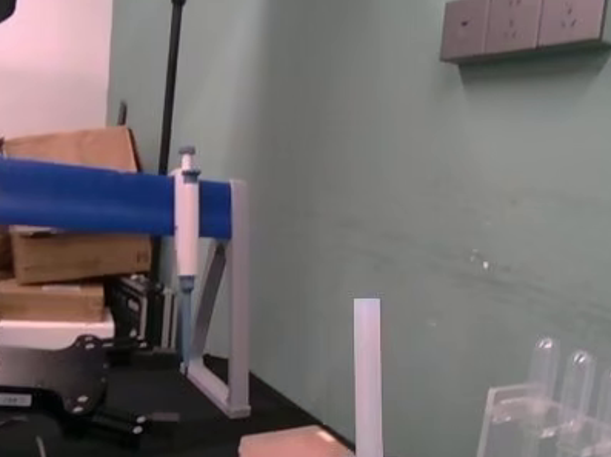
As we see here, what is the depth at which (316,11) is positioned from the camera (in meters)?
1.279

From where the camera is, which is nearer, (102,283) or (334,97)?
(334,97)

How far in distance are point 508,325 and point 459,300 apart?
0.097 metres

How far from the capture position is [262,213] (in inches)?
56.45

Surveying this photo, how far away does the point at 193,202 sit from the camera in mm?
676

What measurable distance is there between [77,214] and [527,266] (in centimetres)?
56.5

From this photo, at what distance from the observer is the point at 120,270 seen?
1.970 metres

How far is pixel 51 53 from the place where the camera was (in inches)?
97.41

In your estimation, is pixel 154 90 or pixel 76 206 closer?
pixel 76 206

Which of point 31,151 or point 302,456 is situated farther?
point 31,151

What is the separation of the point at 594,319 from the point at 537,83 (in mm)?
321

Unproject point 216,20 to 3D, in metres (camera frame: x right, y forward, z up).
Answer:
(-0.243, 1.699, 0.568)

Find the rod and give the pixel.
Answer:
[365, 406]

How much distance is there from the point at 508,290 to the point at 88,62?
2.214 m

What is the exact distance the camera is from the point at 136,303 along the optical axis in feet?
5.866

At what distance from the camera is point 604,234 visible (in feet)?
2.351

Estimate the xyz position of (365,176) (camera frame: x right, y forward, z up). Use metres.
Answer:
(0.110, 1.110, 0.095)

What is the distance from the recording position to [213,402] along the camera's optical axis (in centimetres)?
74.0
